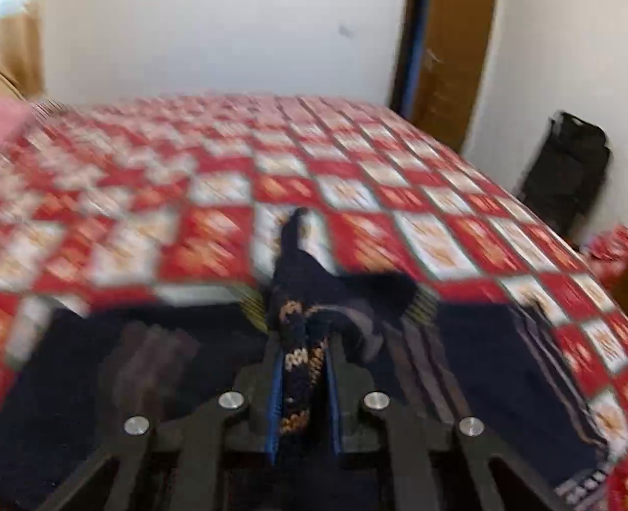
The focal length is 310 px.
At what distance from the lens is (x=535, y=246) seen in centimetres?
44.2

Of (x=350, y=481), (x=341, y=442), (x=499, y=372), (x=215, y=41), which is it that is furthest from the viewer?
(x=215, y=41)

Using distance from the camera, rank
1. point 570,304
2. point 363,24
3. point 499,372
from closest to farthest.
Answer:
point 499,372, point 570,304, point 363,24

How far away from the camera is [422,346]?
8.97 inches

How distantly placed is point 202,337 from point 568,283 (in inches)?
20.02

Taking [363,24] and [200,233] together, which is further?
[363,24]

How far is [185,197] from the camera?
40.4 cm

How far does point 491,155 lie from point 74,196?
2.820 m

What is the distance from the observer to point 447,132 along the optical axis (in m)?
2.043

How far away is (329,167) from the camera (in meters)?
0.538

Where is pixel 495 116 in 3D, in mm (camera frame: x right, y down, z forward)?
(1570, -1203, 2143)

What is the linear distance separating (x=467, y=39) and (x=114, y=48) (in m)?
2.523

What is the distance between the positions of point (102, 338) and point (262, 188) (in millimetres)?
308

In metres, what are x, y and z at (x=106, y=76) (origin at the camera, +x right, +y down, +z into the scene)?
(-1.289, -1.143, 1.381)

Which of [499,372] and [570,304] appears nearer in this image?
[499,372]

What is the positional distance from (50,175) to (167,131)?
308 mm

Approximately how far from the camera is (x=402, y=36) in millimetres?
1863

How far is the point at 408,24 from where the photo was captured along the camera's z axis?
5.896 feet

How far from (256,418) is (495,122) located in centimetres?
288.8

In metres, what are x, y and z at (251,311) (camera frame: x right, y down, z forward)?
(-0.049, 0.044, 0.238)

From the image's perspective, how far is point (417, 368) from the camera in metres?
0.215

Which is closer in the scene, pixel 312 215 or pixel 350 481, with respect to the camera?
pixel 350 481

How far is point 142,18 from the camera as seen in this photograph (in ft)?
4.146
